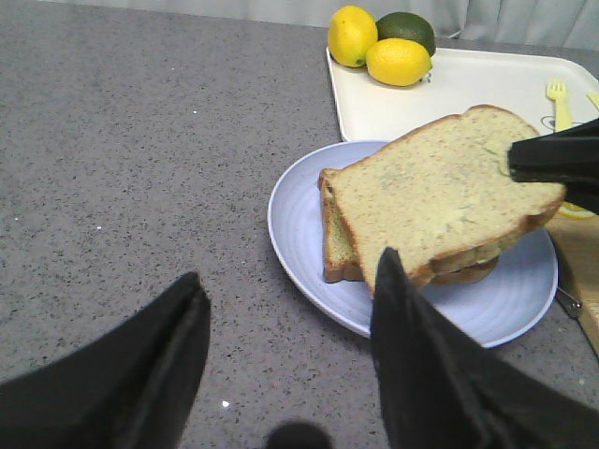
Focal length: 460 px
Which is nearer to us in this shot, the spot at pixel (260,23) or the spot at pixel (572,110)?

The spot at pixel (572,110)

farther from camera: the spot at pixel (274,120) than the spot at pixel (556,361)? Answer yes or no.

Yes

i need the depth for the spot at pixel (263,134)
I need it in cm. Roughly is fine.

About 49 centimetres

